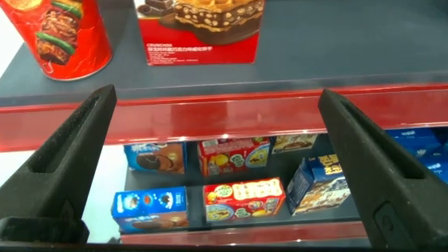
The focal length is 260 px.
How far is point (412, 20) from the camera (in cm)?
26.6
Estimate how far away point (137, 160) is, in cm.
56.8
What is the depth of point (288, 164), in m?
0.577
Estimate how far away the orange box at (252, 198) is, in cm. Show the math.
Physical size ~ 14.5 cm
Edge pixels: (204, 204), (285, 195)
Apparent size = sqrt((285 - 204)**2 + (204 - 195)**2) = 81 px
Depth = focal length * physical size / apparent size = 260 * 14.5 / 81 = 46.5 cm
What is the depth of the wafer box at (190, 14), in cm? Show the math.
Physical size ~ 8.7 cm
Edge pixels: (137, 14), (262, 14)
Apparent size = 262 - 137 = 125 px
Depth = focal length * physical size / apparent size = 260 * 8.7 / 125 = 18.1 cm
